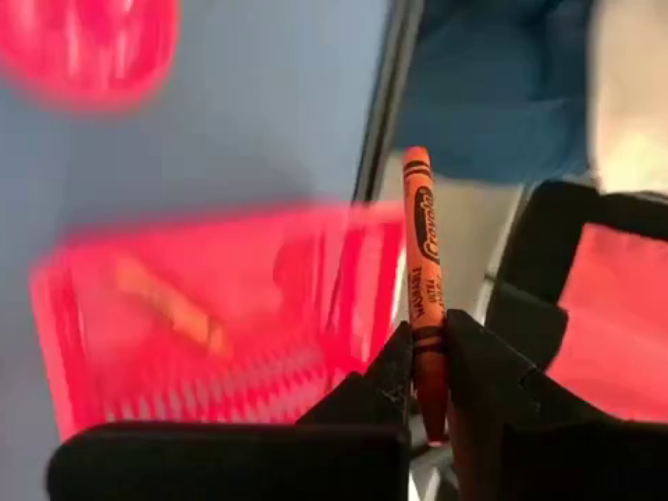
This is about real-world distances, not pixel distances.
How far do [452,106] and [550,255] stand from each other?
1471 mm

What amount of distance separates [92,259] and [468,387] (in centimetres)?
17.4

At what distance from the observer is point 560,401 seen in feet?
0.201

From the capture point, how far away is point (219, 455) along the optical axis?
0.118 feet

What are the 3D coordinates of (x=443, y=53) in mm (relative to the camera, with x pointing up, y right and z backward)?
(223, 124, -503)

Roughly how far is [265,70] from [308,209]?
7.7 centimetres

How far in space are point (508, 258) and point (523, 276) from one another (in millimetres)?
99

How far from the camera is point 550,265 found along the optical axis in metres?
1.780

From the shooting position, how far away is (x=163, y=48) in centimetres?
14.2

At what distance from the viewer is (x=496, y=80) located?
1.688 ft

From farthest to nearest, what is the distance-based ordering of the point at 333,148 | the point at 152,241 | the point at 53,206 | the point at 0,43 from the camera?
the point at 333,148
the point at 152,241
the point at 53,206
the point at 0,43

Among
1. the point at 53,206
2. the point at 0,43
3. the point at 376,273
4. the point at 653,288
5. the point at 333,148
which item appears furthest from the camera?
the point at 653,288

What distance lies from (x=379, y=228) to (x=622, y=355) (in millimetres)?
1910

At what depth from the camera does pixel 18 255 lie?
0.179 metres

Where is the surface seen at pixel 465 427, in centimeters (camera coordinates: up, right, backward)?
(-2.8, 2.1, -6.9)

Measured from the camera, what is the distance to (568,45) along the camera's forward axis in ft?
1.658

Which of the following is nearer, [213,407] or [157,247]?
[157,247]

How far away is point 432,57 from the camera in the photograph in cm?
50.4

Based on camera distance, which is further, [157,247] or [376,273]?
[376,273]

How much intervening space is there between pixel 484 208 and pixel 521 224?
271 mm

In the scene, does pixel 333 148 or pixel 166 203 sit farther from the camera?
pixel 333 148

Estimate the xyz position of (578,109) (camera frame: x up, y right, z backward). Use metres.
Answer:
(0.170, 0.294, -0.521)

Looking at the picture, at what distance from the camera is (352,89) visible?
0.803ft
